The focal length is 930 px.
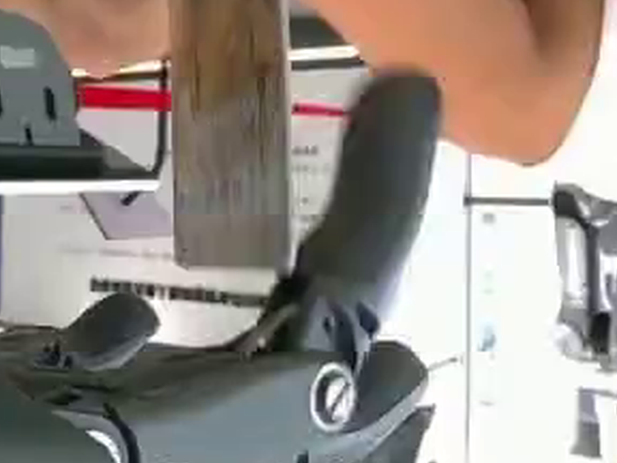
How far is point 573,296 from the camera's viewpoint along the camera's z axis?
6.738 feet

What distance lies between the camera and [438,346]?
19.688ft

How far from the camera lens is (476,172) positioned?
619.6 centimetres

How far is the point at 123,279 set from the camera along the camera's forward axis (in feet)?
22.559

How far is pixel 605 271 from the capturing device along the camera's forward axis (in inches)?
79.06
